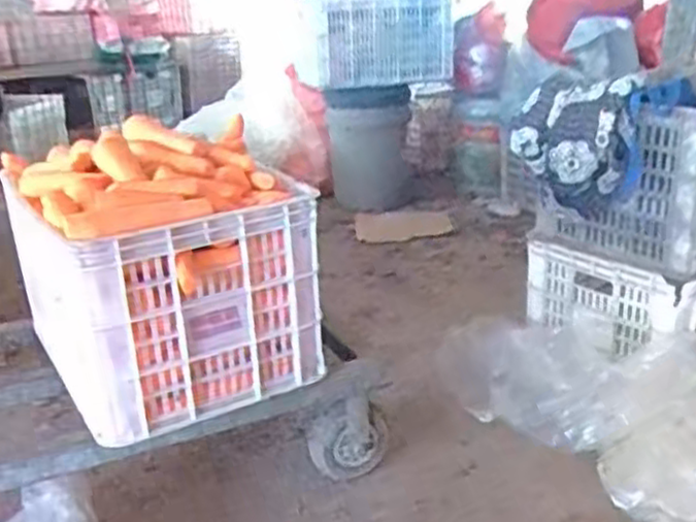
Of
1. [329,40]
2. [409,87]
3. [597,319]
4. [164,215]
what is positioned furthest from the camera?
[409,87]

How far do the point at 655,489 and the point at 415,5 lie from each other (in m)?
1.708

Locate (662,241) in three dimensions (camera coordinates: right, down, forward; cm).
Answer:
(51.8, -3.1, 125.9)

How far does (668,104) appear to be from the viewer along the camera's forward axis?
1187mm

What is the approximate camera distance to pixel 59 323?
1.038m

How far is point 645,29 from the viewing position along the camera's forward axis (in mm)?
2113

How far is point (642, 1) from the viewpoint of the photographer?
247.8 centimetres

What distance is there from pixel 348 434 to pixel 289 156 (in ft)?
4.763

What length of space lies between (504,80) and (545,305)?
1325 mm

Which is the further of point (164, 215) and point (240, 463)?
point (240, 463)

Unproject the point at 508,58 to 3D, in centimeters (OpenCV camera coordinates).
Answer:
(53.9, -67.9, 256.4)

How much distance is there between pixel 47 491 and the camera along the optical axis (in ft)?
3.455

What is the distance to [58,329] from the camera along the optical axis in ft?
3.446

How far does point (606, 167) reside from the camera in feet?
4.042

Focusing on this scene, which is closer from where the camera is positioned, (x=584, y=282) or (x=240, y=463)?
(x=240, y=463)

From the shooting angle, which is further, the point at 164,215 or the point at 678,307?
the point at 678,307

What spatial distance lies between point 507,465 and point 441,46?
1.530m

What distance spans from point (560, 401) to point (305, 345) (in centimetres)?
44.2

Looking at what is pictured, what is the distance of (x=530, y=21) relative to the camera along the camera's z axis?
2.440m

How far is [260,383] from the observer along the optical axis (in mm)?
1069

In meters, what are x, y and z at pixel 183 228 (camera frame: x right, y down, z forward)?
(-0.201, -0.040, 0.935)

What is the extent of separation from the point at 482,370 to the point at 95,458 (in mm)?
698

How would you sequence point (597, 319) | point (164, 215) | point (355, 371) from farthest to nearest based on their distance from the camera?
point (597, 319), point (355, 371), point (164, 215)
